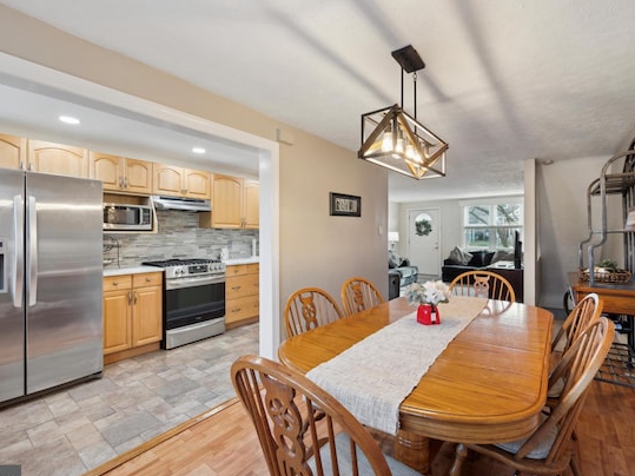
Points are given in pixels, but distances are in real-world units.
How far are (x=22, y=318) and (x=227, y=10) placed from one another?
2.61 m

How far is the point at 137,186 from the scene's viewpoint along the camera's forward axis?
3.53 meters

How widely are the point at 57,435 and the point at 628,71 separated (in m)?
4.14

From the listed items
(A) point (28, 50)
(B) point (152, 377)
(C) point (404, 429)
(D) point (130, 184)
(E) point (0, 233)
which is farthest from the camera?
(D) point (130, 184)

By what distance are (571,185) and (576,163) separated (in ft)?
0.96

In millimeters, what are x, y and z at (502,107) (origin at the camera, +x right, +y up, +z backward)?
(1417, 997, -2491)

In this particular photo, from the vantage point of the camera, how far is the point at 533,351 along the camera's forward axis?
143 cm

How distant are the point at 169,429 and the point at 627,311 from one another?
3134 mm

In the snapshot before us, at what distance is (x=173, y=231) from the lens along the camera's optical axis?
424 centimetres

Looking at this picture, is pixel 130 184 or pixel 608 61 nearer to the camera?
pixel 608 61

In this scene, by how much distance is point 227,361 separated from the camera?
3198mm

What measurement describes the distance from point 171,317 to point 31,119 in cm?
220

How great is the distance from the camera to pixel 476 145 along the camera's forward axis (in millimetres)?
3523

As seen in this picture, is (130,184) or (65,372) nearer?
(65,372)

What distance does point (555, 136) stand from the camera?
320 centimetres

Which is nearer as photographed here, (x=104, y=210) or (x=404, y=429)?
(x=404, y=429)

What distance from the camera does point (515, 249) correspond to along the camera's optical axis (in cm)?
729

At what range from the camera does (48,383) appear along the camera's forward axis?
253cm

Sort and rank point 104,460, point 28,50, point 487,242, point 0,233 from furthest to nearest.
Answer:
1. point 487,242
2. point 0,233
3. point 104,460
4. point 28,50

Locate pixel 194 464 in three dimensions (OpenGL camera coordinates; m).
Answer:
(-0.67, -1.23, -1.75)

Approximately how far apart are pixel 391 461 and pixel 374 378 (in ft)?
0.90

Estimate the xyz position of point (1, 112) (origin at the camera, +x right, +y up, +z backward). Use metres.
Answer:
(-2.56, 1.02, -2.63)

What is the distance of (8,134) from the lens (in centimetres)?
280
